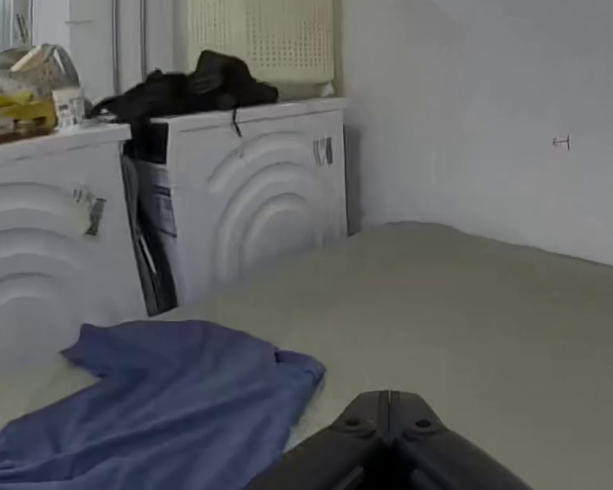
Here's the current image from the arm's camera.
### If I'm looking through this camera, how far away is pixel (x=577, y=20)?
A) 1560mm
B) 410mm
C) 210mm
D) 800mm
D

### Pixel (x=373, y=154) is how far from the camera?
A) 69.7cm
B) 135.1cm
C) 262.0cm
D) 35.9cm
B

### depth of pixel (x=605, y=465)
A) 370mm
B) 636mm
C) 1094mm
A

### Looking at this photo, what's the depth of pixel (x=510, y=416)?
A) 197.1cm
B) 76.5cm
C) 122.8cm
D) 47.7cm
D

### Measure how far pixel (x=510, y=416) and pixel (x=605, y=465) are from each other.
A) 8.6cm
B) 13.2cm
B

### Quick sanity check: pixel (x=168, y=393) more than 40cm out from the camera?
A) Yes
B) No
A

